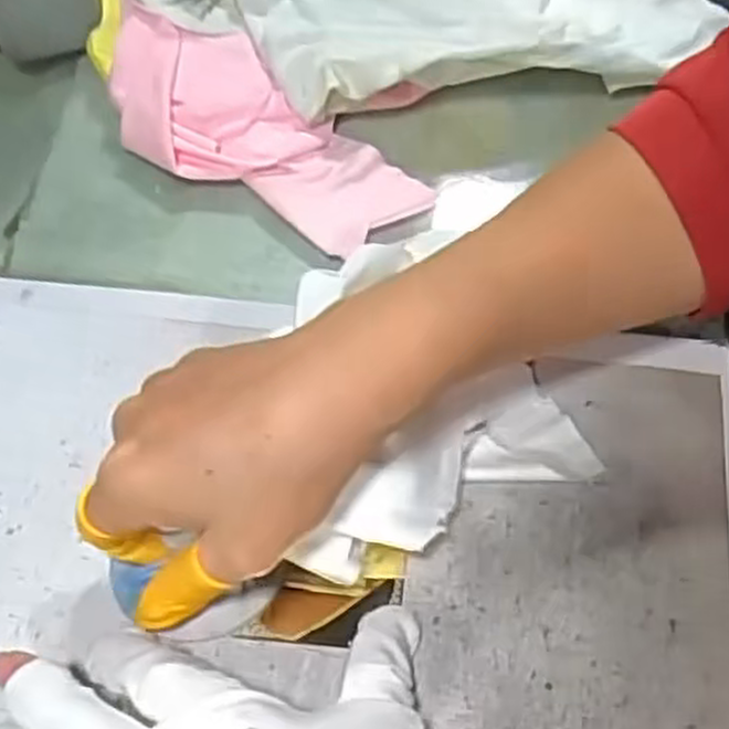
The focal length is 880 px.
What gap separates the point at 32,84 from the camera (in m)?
0.484

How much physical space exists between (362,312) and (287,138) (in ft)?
0.584

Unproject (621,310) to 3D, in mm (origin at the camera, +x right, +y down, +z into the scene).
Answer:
(92, -19, 304)

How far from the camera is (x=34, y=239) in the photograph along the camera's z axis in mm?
419

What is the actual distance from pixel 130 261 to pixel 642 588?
10.18 inches

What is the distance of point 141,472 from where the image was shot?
26.7 centimetres

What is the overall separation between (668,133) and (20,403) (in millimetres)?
267

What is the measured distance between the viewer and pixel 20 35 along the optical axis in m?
0.467

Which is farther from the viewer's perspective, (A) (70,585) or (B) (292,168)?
(B) (292,168)

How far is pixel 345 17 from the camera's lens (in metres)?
0.437

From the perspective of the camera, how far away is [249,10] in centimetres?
45.5

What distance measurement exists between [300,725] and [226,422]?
87mm

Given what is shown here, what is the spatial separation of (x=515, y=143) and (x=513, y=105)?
2.2 cm

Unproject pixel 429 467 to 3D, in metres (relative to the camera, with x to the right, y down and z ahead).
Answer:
(0.024, 0.037, 0.310)

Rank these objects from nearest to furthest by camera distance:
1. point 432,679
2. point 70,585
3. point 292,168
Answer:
point 432,679 < point 70,585 < point 292,168

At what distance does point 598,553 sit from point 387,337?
0.377ft

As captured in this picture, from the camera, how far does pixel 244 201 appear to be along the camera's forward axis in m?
0.415

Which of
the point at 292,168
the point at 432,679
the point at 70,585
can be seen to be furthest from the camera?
the point at 292,168

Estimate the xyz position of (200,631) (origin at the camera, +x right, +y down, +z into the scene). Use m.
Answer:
(-0.054, 0.091, 0.305)

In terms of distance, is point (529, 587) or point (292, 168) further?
point (292, 168)

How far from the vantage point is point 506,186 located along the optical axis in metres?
0.411

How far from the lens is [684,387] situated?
338 mm
